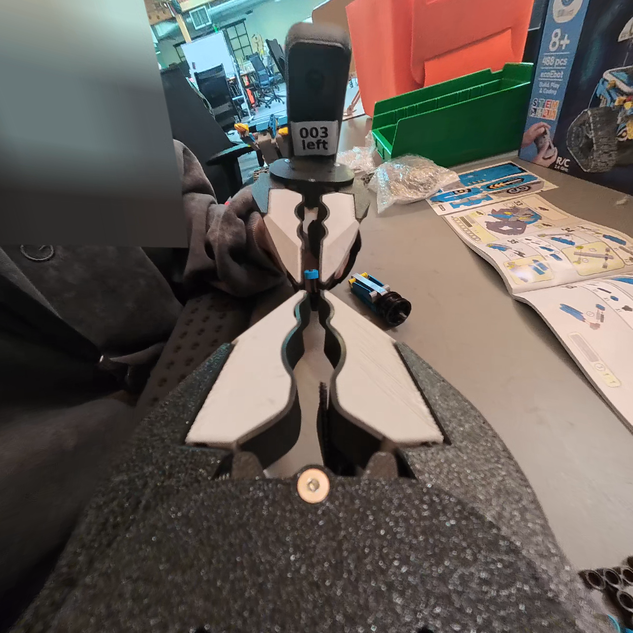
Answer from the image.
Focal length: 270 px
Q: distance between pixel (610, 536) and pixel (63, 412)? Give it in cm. about 39.7 cm
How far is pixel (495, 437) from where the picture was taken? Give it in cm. about 6.5 cm
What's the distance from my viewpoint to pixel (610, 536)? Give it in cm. about 14.7 cm
